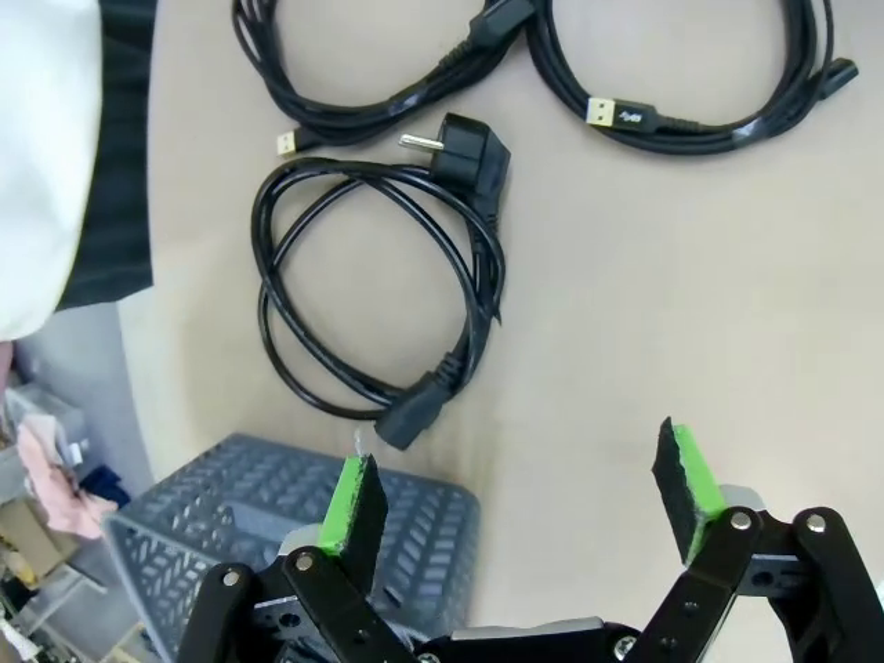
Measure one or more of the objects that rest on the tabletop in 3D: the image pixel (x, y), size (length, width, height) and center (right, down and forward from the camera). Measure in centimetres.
1. black USB cable: [467, 170]; [17.2, 14.8, 3.9]; [-4.3, -2.9, 26.7] cm

